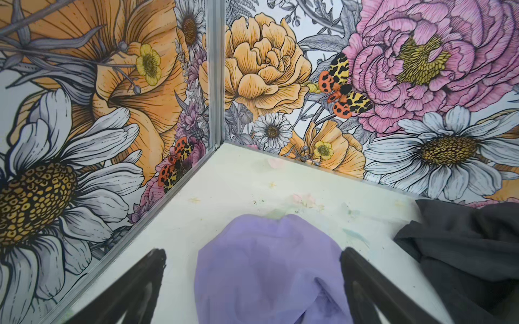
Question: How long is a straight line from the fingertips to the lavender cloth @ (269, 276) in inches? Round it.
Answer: 6

